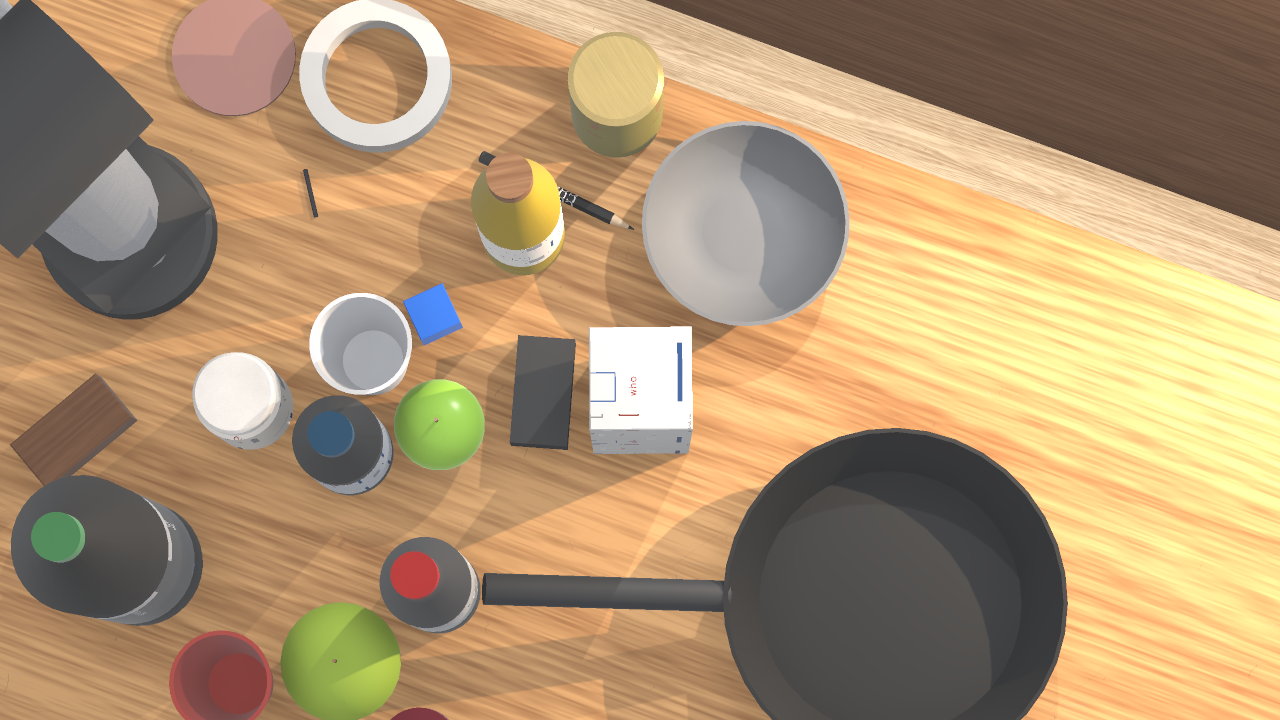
Ranking point (1071, 62) and the can at pixel (616, 94) by depth, the farther comes out as point (1071, 62).
The bottle at pixel (430, 585) has a depth from the camera of 1.88 m.
The direct distance between the can at pixel (616, 94) and the bottle at pixel (430, 585) works out to 0.38 m.
From the viewpoint of this photo, the cup at pixel (220, 678) is 2.10 m away.
From where the picture was taken, point (159, 126) is about 2.15 m away.
From where the picture was taken, point (747, 256) is about 2.14 m away.
